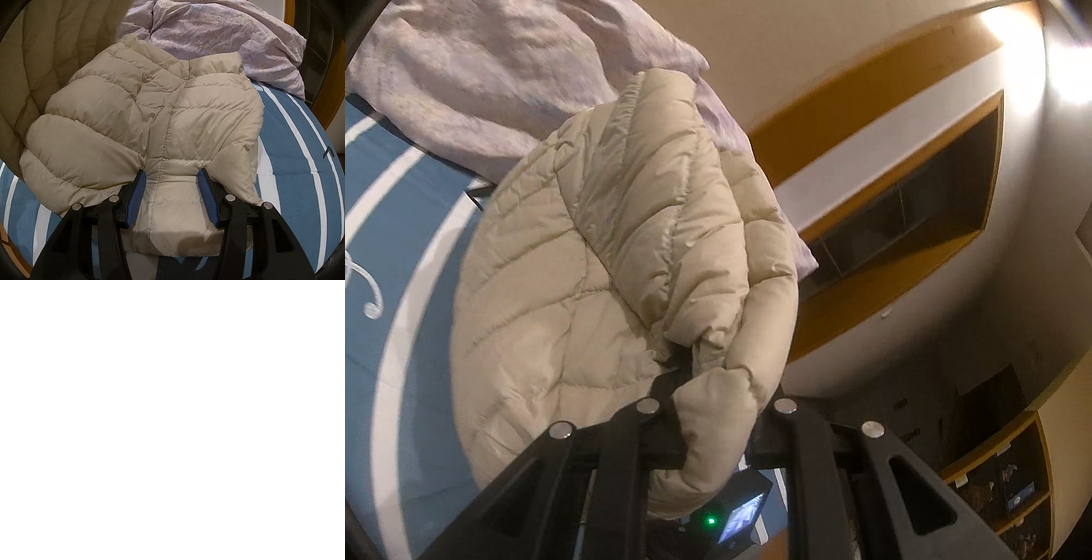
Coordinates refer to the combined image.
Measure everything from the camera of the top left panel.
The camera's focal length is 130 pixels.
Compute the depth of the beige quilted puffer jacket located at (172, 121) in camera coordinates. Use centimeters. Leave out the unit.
13.9
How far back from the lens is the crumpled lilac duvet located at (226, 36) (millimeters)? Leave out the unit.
259
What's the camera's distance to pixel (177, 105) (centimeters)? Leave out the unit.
15.1
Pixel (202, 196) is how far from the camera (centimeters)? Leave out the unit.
9.9
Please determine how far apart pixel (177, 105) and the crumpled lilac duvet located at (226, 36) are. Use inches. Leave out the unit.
11.8
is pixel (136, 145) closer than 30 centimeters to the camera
yes
